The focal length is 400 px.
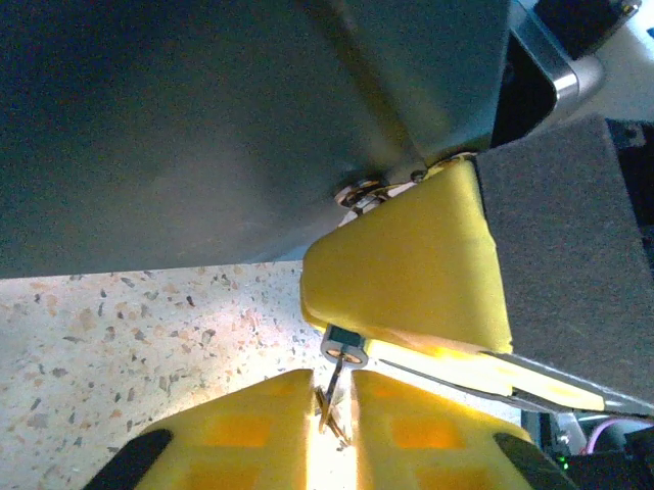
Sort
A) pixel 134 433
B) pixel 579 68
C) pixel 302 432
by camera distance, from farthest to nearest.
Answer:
pixel 579 68, pixel 134 433, pixel 302 432

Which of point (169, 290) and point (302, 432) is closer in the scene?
point (302, 432)

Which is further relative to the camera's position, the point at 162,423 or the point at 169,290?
the point at 169,290

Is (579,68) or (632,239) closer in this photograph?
(632,239)

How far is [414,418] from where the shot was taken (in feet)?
0.231

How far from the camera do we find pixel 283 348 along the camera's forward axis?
0.149 metres

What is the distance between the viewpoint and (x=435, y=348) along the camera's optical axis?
7.7 centimetres

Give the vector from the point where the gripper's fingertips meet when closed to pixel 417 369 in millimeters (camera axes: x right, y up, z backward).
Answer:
(25, -1, -21)

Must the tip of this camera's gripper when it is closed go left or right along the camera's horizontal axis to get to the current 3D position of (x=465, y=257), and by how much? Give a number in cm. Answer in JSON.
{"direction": "right", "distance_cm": 2.4}

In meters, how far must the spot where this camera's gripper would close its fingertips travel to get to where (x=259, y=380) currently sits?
0.048

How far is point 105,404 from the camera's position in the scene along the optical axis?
92mm

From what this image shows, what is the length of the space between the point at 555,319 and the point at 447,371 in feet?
0.125

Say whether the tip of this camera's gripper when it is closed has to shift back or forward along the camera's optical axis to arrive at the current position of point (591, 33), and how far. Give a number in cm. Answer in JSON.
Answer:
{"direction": "forward", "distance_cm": 2.0}

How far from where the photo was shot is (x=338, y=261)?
0.081 meters

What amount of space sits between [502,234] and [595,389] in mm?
31

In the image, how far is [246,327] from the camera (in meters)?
0.138

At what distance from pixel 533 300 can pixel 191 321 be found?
0.093 m

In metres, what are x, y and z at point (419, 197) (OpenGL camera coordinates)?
(0.018, 0.009, -0.076)

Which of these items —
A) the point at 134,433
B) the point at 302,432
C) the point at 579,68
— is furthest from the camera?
the point at 579,68

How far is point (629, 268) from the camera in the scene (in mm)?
70

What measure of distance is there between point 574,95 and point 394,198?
0.270 ft

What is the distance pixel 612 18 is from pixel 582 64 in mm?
14

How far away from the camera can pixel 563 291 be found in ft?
0.233

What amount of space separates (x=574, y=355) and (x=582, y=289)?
12 mm

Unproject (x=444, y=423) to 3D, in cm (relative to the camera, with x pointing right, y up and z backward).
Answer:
(2.1, -3.2, -7.0)

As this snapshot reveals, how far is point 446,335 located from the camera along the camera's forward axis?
6.9 centimetres

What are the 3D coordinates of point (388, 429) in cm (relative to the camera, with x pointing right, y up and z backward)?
(1.0, -3.1, -6.5)
